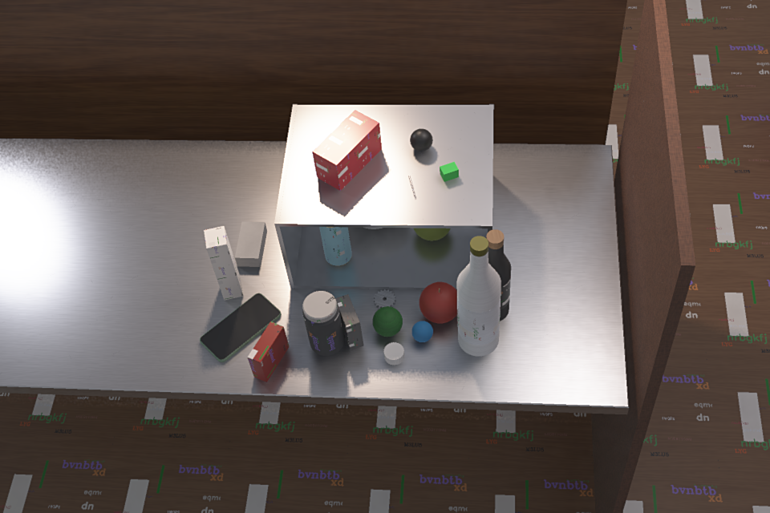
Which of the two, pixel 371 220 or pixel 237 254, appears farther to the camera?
pixel 237 254

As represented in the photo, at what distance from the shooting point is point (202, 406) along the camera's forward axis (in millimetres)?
2839

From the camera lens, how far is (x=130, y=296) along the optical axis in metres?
2.094

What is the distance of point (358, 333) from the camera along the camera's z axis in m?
1.951

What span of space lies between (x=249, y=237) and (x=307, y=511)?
0.857 meters

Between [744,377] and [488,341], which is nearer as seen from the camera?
[488,341]

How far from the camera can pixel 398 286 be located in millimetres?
2054

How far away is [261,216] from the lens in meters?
2.187

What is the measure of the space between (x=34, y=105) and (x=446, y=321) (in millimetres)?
1167

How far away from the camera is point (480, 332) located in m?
1.893

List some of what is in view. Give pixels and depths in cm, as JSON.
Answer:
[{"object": "ball", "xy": [421, 139], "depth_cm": 195.3}, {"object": "jar", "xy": [323, 323], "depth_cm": 189.2}]

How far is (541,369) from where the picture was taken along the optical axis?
1.937 m

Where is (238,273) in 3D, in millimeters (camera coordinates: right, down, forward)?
(-285, 34, 2072)

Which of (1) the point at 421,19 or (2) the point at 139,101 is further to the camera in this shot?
(2) the point at 139,101

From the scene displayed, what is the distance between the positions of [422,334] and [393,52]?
2.163 ft

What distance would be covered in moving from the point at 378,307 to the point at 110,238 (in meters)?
0.587

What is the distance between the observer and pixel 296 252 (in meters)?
2.093

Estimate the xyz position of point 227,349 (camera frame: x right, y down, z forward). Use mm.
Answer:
(-296, 174, 1998)
